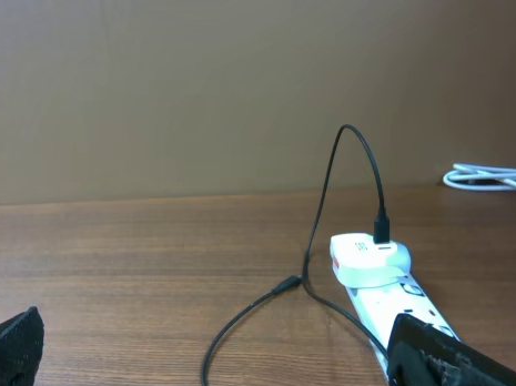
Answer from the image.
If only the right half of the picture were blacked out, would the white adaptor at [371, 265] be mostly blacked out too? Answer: yes
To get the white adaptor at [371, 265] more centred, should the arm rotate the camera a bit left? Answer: no
